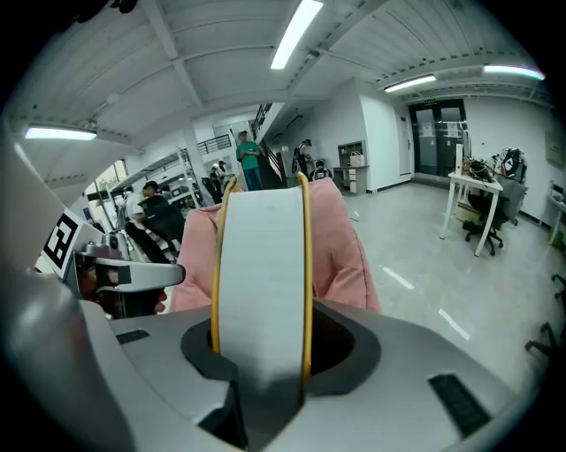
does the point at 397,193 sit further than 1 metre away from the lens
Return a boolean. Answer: True
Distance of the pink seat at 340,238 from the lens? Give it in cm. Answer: 35.2 centimetres
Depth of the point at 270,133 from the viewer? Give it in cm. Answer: 467.2 centimetres
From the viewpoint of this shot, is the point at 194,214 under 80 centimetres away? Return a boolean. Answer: True
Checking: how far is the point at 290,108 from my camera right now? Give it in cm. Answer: 313.3 centimetres
